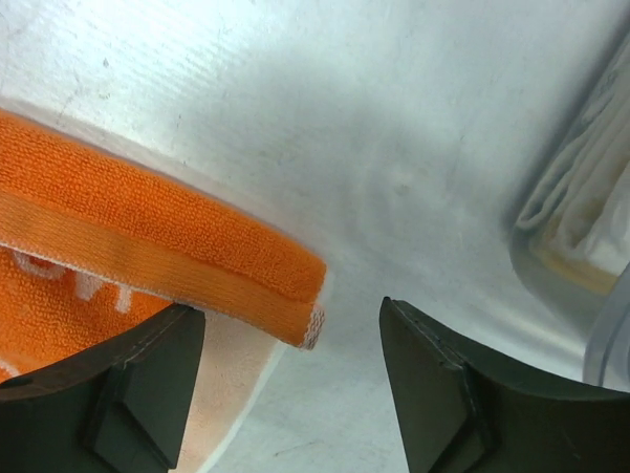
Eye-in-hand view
I want a half-size crop that excludes the part of the towel at (81, 241). Which half do I discard, right or left?
Answer:
left
If a hand at the photo's centre retreats from the towel at (81, 241), does it go right or left?
Answer:
right
